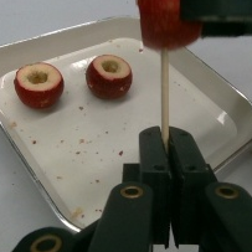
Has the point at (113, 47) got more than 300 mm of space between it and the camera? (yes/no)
No

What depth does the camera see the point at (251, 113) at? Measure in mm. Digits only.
185

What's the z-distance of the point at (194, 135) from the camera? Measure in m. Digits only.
0.182

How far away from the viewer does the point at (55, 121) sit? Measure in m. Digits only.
0.170

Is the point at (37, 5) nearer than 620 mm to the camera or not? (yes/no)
Yes

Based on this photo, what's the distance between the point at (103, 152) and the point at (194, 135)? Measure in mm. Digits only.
64

